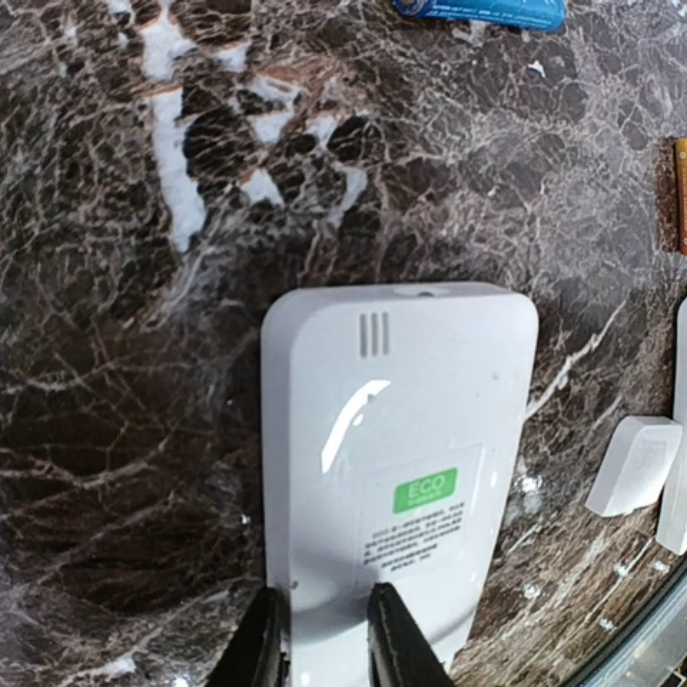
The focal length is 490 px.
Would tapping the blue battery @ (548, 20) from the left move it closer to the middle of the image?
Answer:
no
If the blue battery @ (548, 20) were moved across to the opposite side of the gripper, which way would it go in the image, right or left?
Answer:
left
